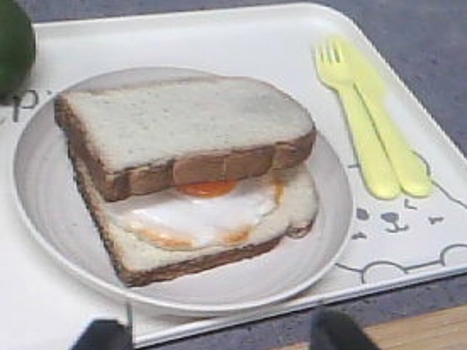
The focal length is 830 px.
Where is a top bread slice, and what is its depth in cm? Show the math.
Position in the image: (150, 136)
Edges: (70, 147), (313, 122)
Apparent size = √((313 - 70)² + (147 - 122)²) = 244 px
Physical size ≈ 14.0 cm
Depth = focal length × physical size / apparent size = 830 × 14.0 / 244 = 47.6 cm
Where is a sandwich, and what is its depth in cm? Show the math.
Position in the image: (194, 182)
Edges: (81, 195), (314, 131)
Apparent size = √((314 - 81)² + (195 - 131)²) = 242 px
Physical size ≈ 13.6 cm
Depth = focal length × physical size / apparent size = 830 × 13.6 / 242 = 46.6 cm
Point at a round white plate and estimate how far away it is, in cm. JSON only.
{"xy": [258, 281], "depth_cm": 46.0}
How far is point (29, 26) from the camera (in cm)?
51.5
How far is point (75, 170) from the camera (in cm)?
48.5
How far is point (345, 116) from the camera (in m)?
0.578
